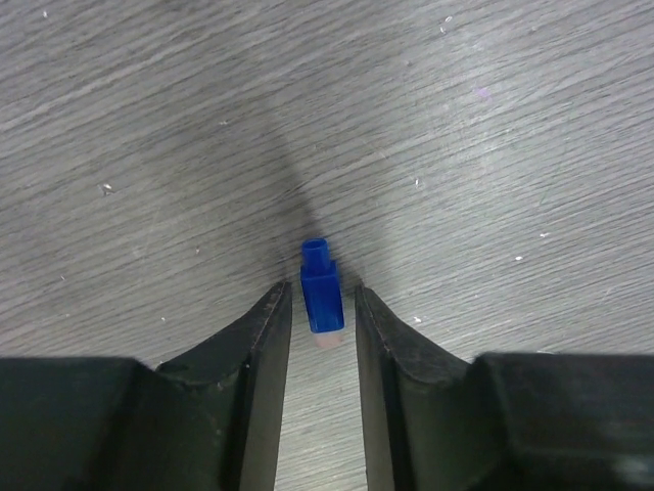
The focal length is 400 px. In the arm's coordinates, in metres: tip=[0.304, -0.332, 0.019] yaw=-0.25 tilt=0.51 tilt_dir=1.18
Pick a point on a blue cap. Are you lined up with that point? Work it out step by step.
Blue cap: at (322, 299)
Spot straight below the gripper: (321, 293)
Offset right in the image: about 0.000 m
Offset up in the image: about 0.003 m
Image right, in the arm's axes = (cos(yaw), sin(yaw)) = (cos(-0.25), sin(-0.25)) = (0.969, -0.247)
Image up, in the arm's axes = (-sin(yaw), cos(yaw)) = (0.247, 0.969)
Move = offset right * image right + offset up * image up = 0.000 * (0.969, -0.247) + 0.003 * (0.247, 0.969) = (0.001, 0.003) m
Target = tip + move = (0.304, -0.332) + (0.001, 0.003) = (0.305, -0.329) m
Distance to move = sqrt(0.001^2 + 0.003^2) = 0.003 m
Lined up (within 0.02 m)? 0.003 < 0.02, so yes
